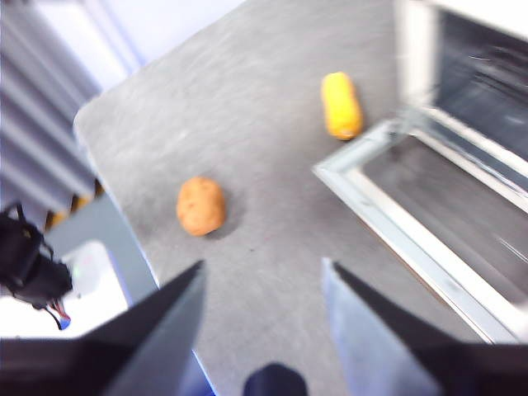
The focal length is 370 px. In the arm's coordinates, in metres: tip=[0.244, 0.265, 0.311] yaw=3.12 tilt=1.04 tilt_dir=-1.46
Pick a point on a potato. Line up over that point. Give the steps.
Potato: at (200, 205)
Going straight down, the gripper lands: below the image
Error right in the image ≈ -0.146 m
Error up in the image ≈ 0.222 m
Image right, in the arm's axes = (cos(yaw), sin(yaw)) = (cos(3.12), sin(3.12)) = (-1.000, 0.022)
Image up, in the arm's axes = (-sin(yaw), cos(yaw)) = (-0.022, -1.000)
Move = error right * image right + error up * image up = -0.146 * (-1.000, 0.022) + 0.222 * (-0.022, -1.000) = (0.141, -0.225) m
New position = tip + move = (0.244, 0.265) + (0.141, -0.225) = (0.385, 0.040) m
Distance to move = sqrt(0.141^2 + (-0.225)^2) = 0.266 m
Lined up before the move (within 0.02 m)? 0.266 >= 0.02, so no
